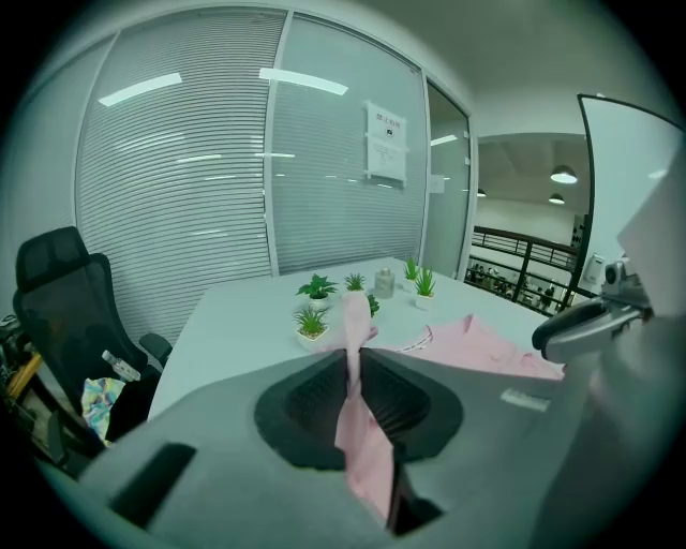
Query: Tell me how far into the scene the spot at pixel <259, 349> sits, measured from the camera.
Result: 30.7 cm.
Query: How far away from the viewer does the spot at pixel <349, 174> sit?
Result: 80.8 cm.
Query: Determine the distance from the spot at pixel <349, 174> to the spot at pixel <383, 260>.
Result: 52.6 cm.
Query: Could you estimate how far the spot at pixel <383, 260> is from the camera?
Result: 95.5 cm.
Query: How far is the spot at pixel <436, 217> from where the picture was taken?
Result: 153.0 cm.
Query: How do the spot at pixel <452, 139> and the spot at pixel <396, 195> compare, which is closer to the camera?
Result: The spot at pixel <396, 195>.
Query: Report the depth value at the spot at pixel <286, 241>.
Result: 76.2 cm.
